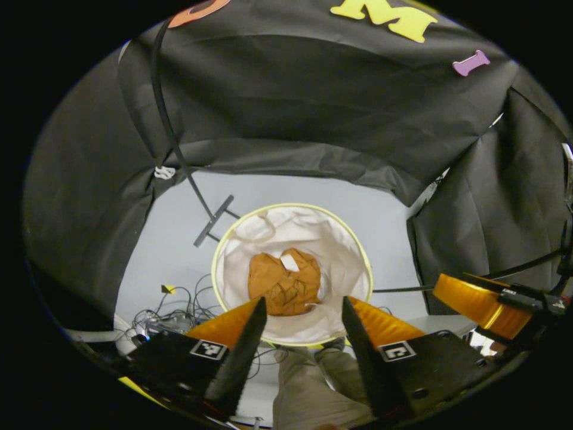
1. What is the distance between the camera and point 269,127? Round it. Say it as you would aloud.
Seventy-one centimetres.
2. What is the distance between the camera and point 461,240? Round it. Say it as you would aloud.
Fifty-seven centimetres.
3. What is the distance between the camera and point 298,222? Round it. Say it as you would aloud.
Fifty-one centimetres.
